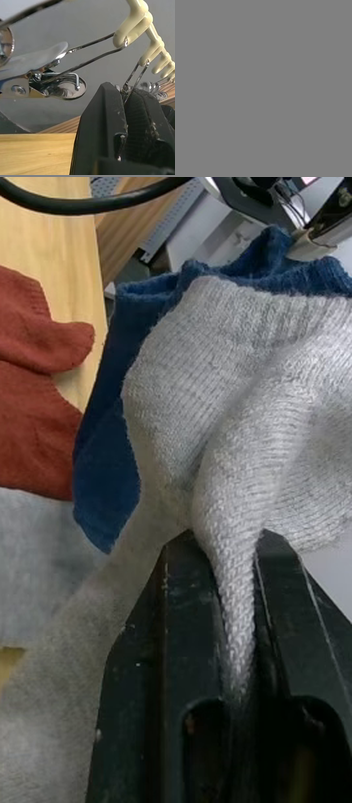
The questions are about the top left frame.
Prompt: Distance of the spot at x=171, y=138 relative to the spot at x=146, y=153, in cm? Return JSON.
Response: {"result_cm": 1.0}

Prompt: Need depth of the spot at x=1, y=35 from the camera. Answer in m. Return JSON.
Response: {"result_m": 0.112}

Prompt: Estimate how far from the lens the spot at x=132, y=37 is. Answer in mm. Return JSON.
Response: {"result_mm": 113}

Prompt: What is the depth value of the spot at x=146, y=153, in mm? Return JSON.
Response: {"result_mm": 65}

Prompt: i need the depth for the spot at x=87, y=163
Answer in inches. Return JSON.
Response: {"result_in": 2.5}

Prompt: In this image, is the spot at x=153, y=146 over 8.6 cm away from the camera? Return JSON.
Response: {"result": false}

